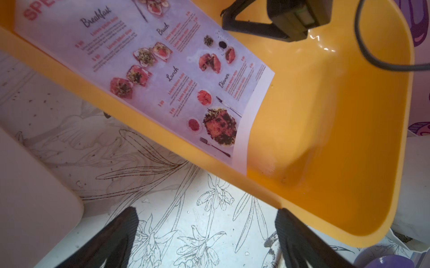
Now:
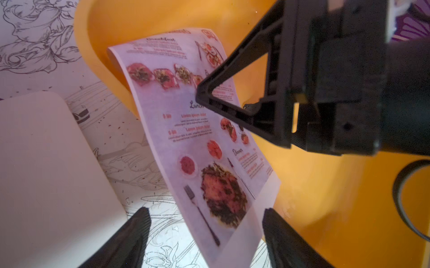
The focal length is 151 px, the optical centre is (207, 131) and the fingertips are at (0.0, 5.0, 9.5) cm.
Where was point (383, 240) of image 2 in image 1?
[360, 159]
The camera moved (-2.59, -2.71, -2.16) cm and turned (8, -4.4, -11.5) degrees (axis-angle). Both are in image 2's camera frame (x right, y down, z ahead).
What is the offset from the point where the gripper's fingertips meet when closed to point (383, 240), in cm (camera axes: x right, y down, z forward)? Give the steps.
In image 1: (360, 159)
Lens distortion: small, but non-square pixels can throw off triangulation
Depth by eye ≈ 15.8 cm
Right of the camera ≈ 18.5 cm
Down from the camera ≈ 10.7 cm
Offset = (right, down, depth) − fingertips = (18.5, 10.7, 15.8) − (0.0, 5.0, 9.5) = (18.5, 5.7, 6.3) cm
Would the fingertips close on that exact spot? no
